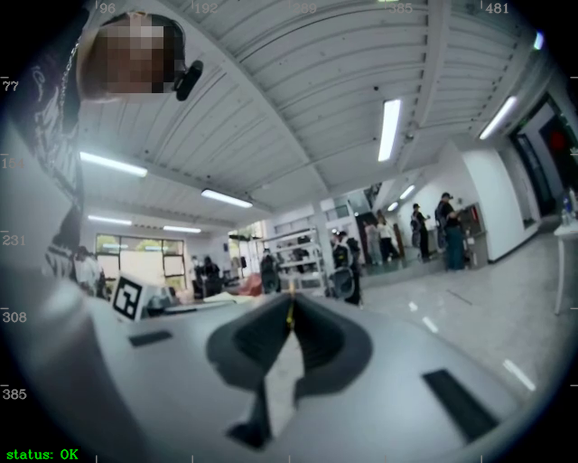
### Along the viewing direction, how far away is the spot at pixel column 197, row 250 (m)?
5.44 m

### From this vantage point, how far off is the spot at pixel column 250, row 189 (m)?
3.15 m

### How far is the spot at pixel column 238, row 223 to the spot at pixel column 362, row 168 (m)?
4.72 m

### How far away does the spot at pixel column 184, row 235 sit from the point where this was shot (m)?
5.15 m

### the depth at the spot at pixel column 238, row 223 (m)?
5.26 m

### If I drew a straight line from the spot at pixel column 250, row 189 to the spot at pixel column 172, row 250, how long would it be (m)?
4.81 m

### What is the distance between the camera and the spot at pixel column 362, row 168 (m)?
3.01 m

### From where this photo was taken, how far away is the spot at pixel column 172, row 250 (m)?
4.64 m

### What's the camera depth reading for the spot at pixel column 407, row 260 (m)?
3.40 m

